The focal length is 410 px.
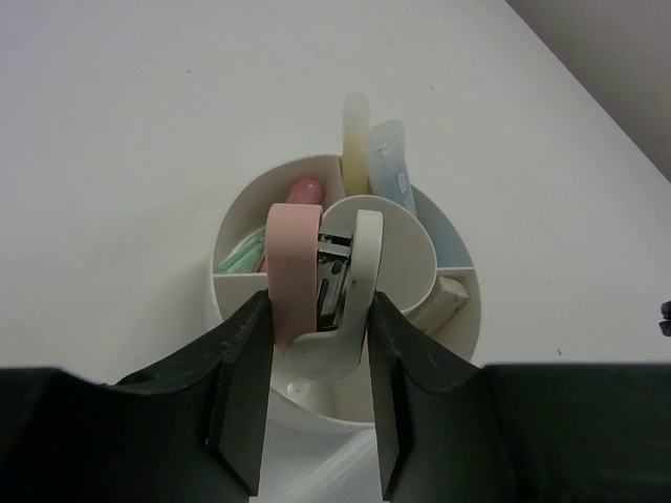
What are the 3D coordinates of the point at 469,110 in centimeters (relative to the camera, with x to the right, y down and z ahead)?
(14.8, -16.1, 46.6)

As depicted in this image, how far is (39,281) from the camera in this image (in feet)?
0.805

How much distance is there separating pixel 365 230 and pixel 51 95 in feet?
1.000

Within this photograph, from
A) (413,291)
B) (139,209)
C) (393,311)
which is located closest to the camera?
(393,311)

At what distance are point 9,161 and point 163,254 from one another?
0.387ft

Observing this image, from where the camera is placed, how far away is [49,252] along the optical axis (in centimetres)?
25.5

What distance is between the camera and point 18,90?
11.68 inches

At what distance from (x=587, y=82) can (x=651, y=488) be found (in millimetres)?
768

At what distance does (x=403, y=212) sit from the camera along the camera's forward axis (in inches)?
8.11

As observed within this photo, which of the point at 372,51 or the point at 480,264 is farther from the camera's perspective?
the point at 372,51

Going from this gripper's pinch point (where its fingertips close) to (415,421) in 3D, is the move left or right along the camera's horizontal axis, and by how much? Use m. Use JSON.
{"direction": "right", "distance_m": 0.018}

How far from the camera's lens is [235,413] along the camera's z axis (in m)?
0.088

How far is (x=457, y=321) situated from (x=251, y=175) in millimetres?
195

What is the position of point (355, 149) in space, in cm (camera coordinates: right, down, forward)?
(0.8, -5.2, 20.7)

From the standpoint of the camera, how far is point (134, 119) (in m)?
0.317

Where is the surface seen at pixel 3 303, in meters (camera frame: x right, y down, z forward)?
(-0.194, 0.030, 0.235)

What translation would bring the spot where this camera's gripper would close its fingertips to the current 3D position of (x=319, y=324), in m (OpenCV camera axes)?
(0.000, 0.007, -0.006)

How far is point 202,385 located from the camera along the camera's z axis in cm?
6.9

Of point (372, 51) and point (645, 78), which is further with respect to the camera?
point (645, 78)

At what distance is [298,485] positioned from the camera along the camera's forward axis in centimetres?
24.1

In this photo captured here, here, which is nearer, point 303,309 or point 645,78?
point 303,309

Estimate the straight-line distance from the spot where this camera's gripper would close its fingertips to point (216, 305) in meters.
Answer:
0.060

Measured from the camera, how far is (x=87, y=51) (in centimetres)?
33.1

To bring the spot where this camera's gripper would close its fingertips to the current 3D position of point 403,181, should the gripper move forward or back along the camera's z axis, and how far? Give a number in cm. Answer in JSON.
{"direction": "forward", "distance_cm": 6.0}

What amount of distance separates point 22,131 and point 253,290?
0.730ft

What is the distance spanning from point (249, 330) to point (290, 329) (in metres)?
0.037

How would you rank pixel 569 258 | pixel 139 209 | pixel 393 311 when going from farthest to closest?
pixel 569 258, pixel 139 209, pixel 393 311
